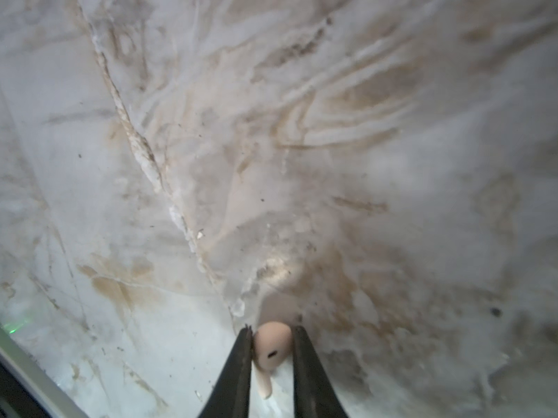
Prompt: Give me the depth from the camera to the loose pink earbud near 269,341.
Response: 0.096 m

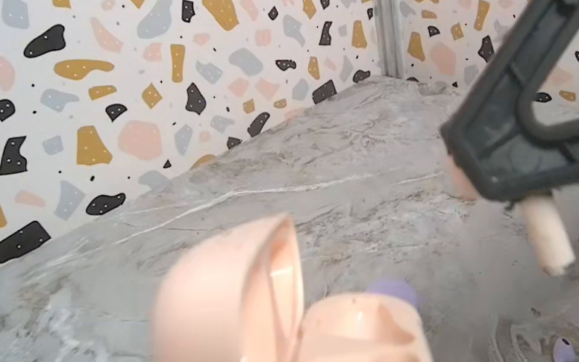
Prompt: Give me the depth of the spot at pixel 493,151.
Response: 0.084 m

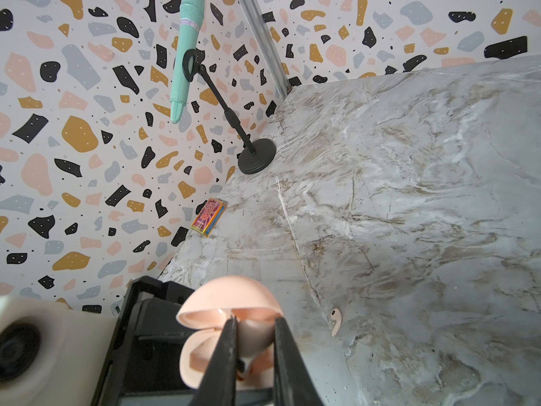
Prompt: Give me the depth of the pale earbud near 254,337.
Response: 0.097 m

